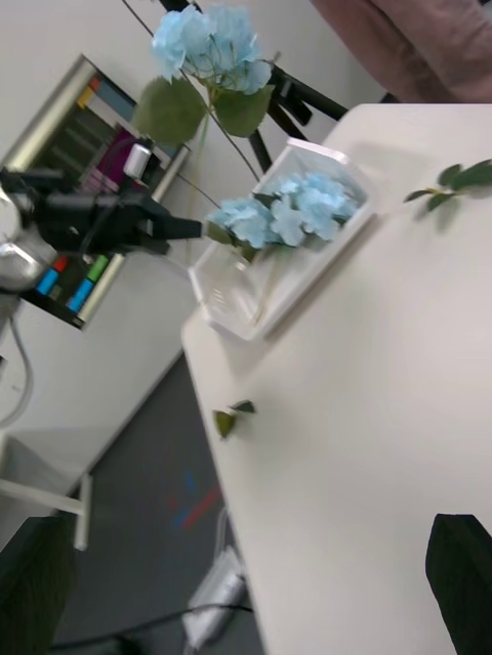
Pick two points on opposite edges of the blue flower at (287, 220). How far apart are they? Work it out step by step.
Actual size ~ 5.6 cm
Opposite edges: (272, 222), (302, 220)
Apparent size = sqrt((302 - 272)**2 + (222 - 220)**2) = 30 px
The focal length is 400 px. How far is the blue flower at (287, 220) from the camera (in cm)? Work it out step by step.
Depth = focal length * actual size / apparent size = 400 * 5.6 / 30 = 74.7 cm
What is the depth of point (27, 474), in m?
2.776
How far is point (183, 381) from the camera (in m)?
2.585
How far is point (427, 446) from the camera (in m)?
0.433
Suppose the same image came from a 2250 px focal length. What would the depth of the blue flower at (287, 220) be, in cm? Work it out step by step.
Depth = focal length * actual size / apparent size = 2250 * 5.6 / 30 = 420.0 cm
